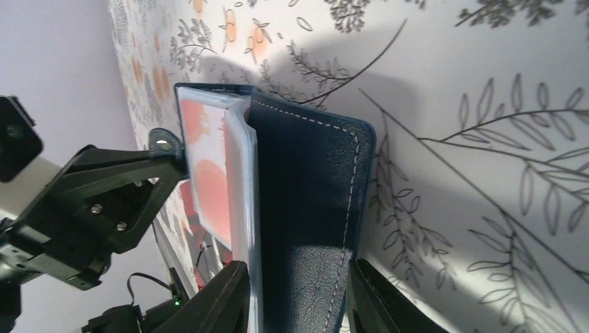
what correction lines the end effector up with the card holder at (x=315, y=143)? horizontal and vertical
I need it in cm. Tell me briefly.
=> It needs 0.4 cm right and 3.9 cm up.
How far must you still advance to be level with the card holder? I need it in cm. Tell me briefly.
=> Something like 1.4 cm.
